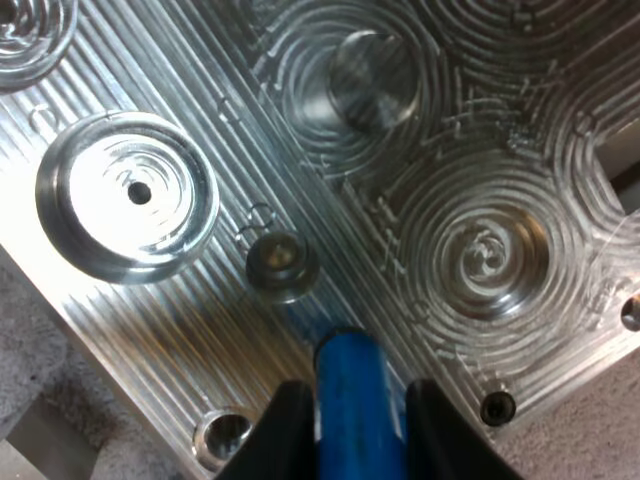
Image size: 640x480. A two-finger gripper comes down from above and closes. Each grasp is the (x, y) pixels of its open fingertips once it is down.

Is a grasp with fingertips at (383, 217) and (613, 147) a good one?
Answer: No

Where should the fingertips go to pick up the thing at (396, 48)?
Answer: [[318, 0], [373, 172]]

